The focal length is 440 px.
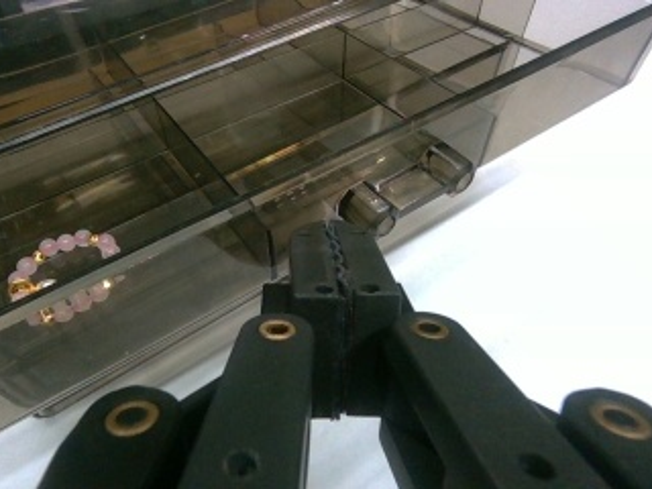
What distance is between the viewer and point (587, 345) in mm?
181

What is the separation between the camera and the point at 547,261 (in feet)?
0.679

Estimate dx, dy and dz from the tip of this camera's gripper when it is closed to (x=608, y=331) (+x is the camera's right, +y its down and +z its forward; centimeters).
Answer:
(11.2, 2.7, 7.1)

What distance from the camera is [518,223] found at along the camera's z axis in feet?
0.727

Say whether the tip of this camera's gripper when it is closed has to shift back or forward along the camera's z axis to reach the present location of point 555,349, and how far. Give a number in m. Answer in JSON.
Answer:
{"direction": "forward", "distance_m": 0.065}

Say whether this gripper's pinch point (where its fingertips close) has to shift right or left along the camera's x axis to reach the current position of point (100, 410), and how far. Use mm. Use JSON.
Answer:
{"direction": "left", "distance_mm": 29}

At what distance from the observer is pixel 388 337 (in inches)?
3.03

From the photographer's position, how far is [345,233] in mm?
104

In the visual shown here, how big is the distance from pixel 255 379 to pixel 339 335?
0.022 metres

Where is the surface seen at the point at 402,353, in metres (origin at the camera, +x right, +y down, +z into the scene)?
(0.012, 0.017, 0.071)

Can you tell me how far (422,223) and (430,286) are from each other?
3.7cm

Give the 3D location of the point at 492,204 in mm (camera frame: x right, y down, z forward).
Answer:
(82, -20, 229)

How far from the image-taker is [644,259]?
209mm

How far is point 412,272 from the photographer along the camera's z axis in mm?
201

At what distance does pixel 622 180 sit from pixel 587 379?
0.403 feet

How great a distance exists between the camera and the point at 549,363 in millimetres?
175

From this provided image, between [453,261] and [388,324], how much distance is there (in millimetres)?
135

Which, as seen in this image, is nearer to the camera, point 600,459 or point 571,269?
point 600,459

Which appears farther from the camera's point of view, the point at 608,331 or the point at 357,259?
the point at 608,331

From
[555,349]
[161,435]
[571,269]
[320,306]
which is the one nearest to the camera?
[161,435]

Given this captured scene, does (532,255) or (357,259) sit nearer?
(357,259)

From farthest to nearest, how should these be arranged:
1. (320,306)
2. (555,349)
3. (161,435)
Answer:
(555,349), (320,306), (161,435)

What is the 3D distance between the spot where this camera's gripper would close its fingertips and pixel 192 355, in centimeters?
8.6

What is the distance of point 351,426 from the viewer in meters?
0.158

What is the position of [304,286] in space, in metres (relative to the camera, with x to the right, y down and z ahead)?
(-0.004, 0.008, 0.081)

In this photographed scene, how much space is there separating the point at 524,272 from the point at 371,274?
0.141m

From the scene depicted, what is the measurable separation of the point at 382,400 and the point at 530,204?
0.180 m
